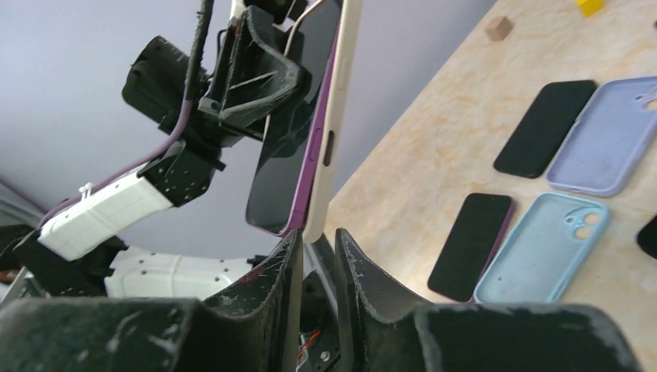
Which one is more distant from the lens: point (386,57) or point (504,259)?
point (386,57)
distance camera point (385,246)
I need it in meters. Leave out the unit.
0.553
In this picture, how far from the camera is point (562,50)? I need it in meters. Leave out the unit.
0.494
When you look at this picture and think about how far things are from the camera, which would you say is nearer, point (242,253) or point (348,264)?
point (348,264)
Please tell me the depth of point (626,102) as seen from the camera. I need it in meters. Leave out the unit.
0.373
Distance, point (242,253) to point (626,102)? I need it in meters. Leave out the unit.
0.768
